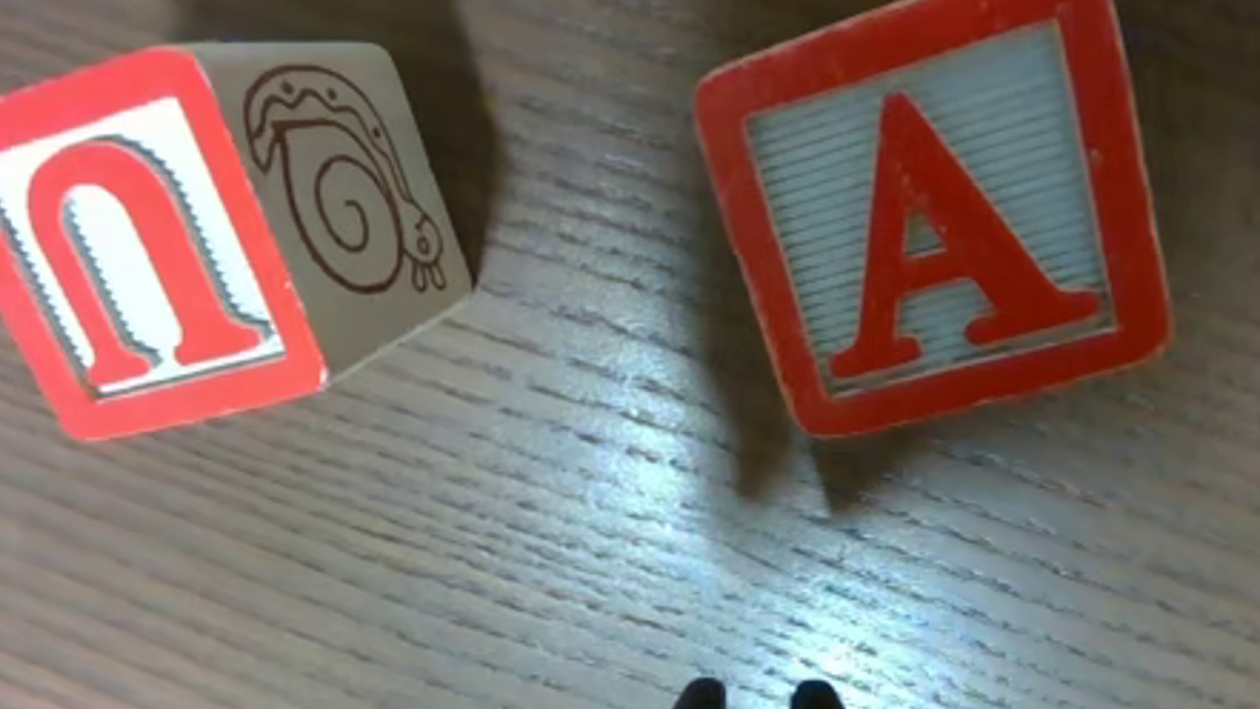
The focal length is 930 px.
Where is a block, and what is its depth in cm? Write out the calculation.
Pixel: (924, 144)
Opposite edges: (741, 260), (1138, 143)
Span in pixels = sqrt((1138 - 741)**2 + (260 - 143)**2) = 414 px
Actual span ~ 2.9 cm
Depth = focal length * actual span / span in pixels = 930 * 2.9 / 414 = 6.5 cm
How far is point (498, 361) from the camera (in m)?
0.11
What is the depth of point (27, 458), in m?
0.13
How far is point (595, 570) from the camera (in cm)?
12.1
